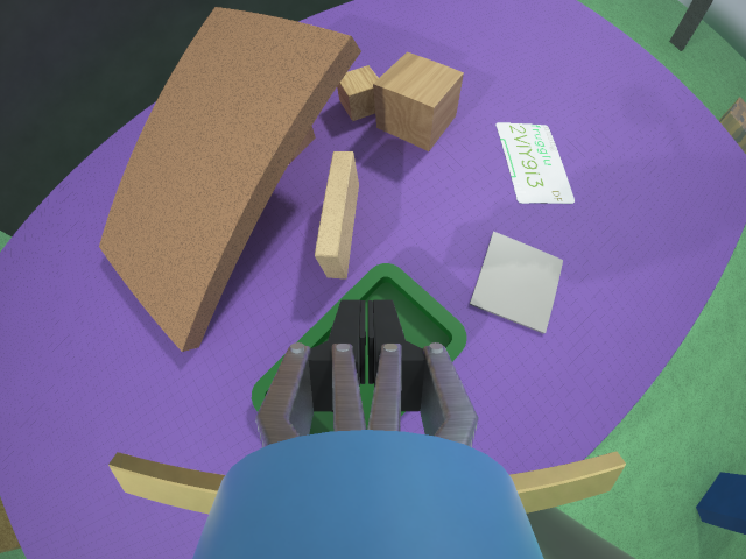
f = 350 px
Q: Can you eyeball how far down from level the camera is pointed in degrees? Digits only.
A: 72
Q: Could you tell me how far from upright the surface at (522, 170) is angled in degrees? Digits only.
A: 90
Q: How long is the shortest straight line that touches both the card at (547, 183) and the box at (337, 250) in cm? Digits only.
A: 12.4
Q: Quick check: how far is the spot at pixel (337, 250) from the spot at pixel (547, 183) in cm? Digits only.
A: 18.6
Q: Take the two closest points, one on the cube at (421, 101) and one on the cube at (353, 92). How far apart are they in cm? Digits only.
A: 0.6
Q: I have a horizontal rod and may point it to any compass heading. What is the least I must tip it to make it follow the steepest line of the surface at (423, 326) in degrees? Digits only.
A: 0
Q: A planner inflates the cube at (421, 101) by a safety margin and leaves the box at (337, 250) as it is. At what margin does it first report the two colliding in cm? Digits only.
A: 5.8
